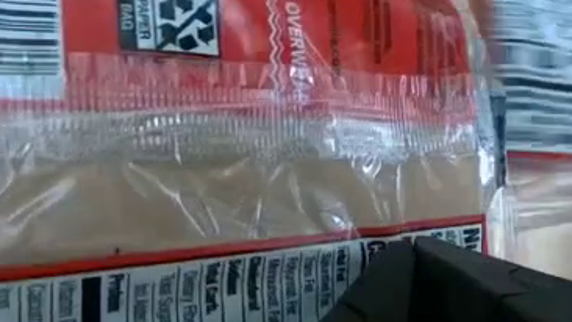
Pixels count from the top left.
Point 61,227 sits ten centimetres from the camera.
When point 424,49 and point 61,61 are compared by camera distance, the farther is point 424,49.
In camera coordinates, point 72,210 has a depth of ten centimetres.
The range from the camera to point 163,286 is ten centimetres.
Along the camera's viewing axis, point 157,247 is ten centimetres out.
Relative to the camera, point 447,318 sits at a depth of seven centimetres.
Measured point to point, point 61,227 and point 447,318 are seven centimetres apart.
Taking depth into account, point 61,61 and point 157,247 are four centimetres apart.
